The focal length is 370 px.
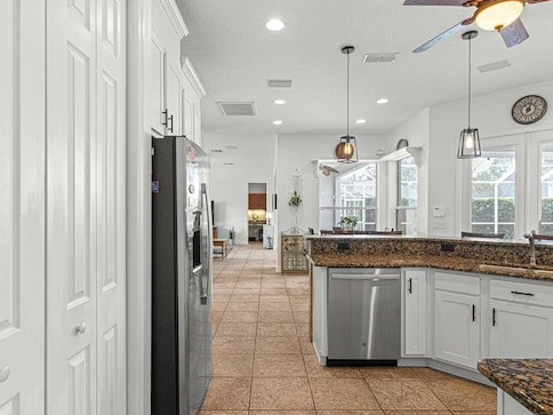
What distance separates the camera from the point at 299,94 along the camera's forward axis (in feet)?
16.7

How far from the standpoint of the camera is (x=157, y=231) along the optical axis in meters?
2.11

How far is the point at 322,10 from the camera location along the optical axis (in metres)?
2.95

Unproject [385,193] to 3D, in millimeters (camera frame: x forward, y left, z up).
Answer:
(7511, -2166, 270)

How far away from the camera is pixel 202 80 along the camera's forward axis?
454 centimetres

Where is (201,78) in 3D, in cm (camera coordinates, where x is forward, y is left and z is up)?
(446, 89, 154)

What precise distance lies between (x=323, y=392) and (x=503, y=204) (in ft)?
13.1

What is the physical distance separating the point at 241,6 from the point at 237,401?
288 cm

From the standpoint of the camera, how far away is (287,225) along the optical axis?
7.79 meters

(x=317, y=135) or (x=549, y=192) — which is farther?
(x=317, y=135)

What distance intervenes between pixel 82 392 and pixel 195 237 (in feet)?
4.00

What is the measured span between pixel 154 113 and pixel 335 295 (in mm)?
2051

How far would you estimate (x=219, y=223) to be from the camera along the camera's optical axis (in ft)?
47.6

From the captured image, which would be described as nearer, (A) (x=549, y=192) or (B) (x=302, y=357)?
(B) (x=302, y=357)

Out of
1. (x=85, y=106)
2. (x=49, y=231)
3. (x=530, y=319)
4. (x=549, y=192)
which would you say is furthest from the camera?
(x=549, y=192)

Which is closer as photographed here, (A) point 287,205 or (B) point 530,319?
(B) point 530,319

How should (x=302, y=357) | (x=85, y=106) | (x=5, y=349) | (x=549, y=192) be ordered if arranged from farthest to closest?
(x=549, y=192) > (x=302, y=357) > (x=85, y=106) > (x=5, y=349)

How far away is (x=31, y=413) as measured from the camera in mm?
1068

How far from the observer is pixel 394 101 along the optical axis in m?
5.50

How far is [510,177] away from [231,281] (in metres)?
4.71

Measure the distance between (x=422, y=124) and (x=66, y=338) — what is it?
19.6 ft

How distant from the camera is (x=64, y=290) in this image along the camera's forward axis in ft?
4.11

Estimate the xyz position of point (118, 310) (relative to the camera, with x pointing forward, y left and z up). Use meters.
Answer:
(1.73, 0.74, -0.48)
